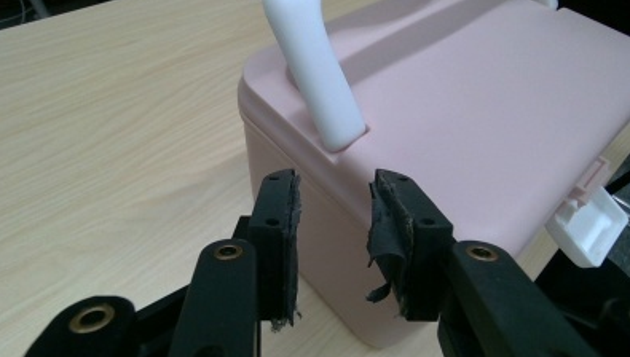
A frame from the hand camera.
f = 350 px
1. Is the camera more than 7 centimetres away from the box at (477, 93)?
yep
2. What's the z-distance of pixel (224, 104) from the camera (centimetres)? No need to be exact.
I'd say 37 centimetres.
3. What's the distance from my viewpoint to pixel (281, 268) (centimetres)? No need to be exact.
Pixel (281, 268) sits about 8 centimetres away.
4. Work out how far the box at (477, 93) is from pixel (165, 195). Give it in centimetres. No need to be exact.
Roughly 25 centimetres.
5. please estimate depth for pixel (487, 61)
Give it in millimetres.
187 millimetres, roughly.
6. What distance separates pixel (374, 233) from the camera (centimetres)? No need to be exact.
I'd estimate 9 centimetres.
